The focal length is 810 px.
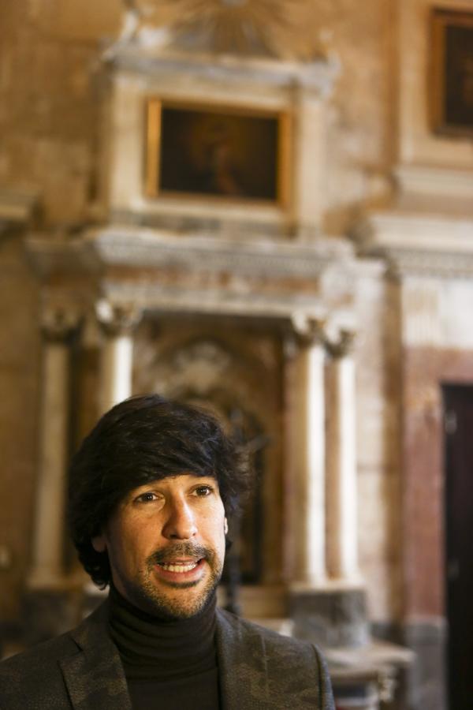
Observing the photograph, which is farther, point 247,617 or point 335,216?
point 335,216

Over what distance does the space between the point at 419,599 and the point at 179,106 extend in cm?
456

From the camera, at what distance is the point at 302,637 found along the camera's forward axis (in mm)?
6246

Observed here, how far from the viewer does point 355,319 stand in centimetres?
698

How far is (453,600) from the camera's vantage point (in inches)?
278

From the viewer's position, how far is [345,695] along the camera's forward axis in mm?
4922

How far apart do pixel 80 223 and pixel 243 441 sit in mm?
2957

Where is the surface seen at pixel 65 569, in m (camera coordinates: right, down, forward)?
(-1.36, 1.70, 6.45)

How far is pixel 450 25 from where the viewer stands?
7.58 meters

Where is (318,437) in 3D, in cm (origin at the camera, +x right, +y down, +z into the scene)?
(65, 65, 644)

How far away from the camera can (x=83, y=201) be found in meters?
6.91

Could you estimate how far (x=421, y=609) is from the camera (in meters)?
6.84

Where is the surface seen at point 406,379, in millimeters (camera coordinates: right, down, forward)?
(1481, 216, 7066)

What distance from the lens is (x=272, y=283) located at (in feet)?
21.0

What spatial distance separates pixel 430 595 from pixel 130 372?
3.15m

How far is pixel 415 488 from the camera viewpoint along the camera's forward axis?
6961mm

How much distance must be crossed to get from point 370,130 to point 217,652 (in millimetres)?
6526

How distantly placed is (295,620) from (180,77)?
14.3 feet

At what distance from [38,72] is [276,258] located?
107 inches
